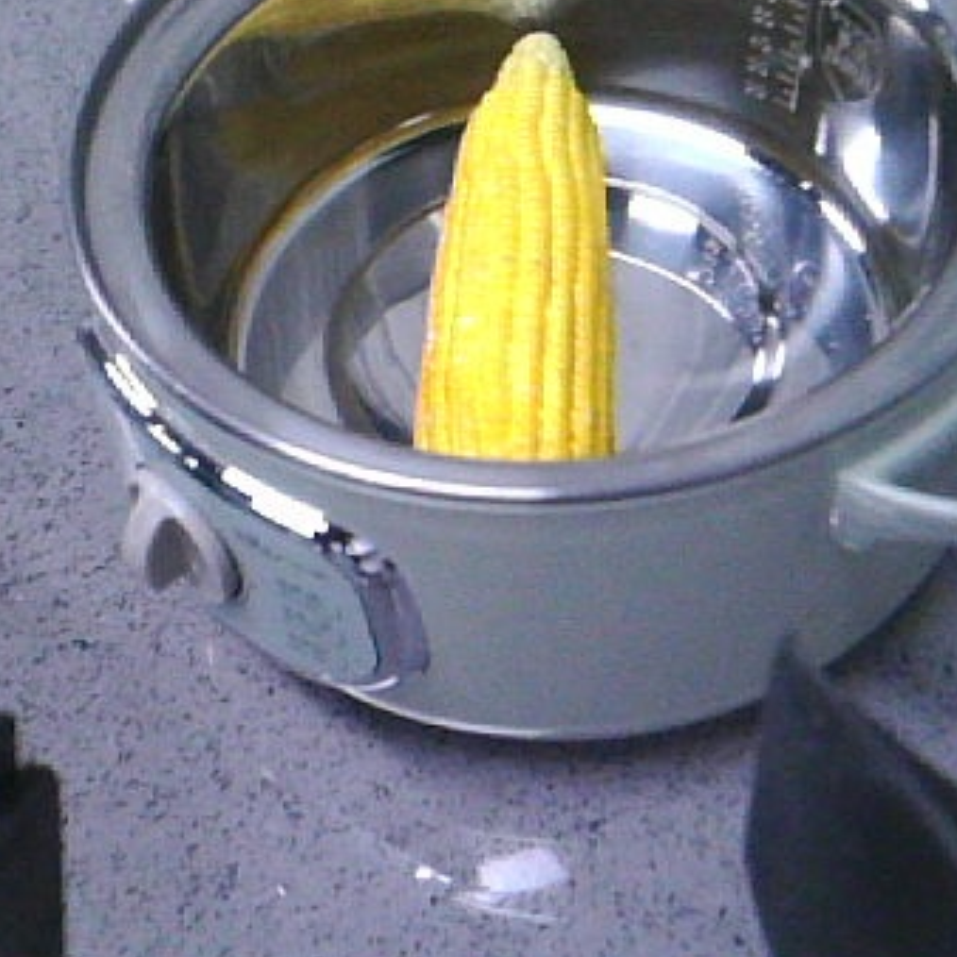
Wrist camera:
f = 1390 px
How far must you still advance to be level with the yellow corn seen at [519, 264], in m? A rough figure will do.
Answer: 0.26m
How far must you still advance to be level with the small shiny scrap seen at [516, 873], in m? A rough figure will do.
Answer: 0.20m
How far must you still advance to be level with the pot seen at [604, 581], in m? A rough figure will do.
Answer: 0.17m
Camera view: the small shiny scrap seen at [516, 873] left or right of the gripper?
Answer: right
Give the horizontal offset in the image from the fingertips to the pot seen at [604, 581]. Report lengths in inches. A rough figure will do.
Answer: right 2in
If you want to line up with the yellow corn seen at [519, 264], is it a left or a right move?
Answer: right
